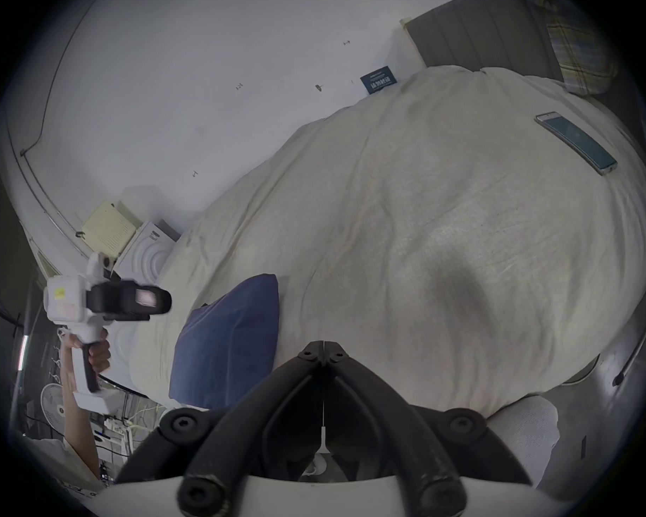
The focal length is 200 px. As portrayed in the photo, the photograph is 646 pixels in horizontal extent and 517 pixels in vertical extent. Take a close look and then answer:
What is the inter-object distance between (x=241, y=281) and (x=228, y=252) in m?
0.142

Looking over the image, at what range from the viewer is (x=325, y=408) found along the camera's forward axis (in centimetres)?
7.9

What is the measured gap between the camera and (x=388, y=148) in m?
0.317

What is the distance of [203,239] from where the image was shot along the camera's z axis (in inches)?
27.63

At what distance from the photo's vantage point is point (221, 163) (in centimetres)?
109.7

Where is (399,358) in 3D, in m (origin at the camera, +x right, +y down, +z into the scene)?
(0.063, 0.082, 0.144)

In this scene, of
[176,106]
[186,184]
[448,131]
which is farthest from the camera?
[186,184]

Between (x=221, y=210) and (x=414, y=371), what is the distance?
0.924 m

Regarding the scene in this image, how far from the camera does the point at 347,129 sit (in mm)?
519

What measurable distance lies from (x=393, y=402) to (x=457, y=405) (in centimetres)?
10.5

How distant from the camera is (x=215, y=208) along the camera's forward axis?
3.108ft

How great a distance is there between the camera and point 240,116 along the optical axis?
0.891 m

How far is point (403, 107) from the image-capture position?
1.264ft

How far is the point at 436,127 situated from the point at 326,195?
0.804ft

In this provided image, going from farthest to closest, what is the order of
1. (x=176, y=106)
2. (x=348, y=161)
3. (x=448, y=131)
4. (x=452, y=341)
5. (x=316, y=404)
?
(x=176, y=106) → (x=348, y=161) → (x=448, y=131) → (x=452, y=341) → (x=316, y=404)

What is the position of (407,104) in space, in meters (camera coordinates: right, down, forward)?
(0.220, -0.396, 0.386)

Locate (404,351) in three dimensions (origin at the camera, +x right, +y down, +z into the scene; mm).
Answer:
(66, 77, 145)

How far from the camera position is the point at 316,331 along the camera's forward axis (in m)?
0.204

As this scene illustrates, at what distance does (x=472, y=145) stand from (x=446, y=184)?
0.327ft

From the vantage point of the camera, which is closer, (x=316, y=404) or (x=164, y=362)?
(x=316, y=404)

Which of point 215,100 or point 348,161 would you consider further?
point 215,100

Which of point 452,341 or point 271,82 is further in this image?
point 271,82

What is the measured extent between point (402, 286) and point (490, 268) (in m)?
0.083
